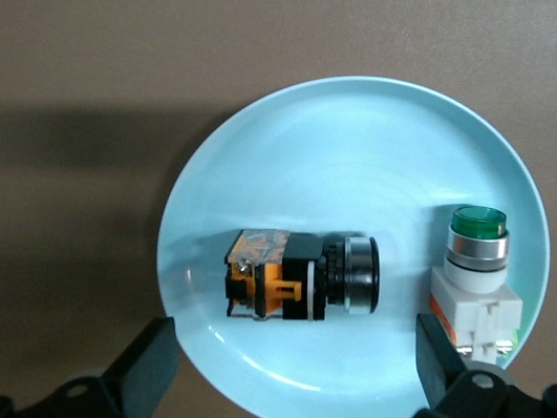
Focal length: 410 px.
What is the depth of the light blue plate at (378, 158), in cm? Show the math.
Actual size ≈ 18.3 cm
Edges: (158, 247), (549, 247)
Size in pixels = 549 - 158 = 391 px
Depth = focal length · actual size / size in pixels = 410 · 18.3 / 391 = 19.2 cm
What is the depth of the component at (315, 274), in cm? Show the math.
Actual size ≈ 6.6 cm
Edges: (226, 273), (377, 276)
Size in pixels = √((377 - 226)² + (276 - 273)²) = 151 px
Depth = focal length · actual size / size in pixels = 410 · 6.6 / 151 = 17.9 cm
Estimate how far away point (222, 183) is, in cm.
19.4
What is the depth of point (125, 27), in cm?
18.3
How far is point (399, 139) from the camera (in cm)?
19.1
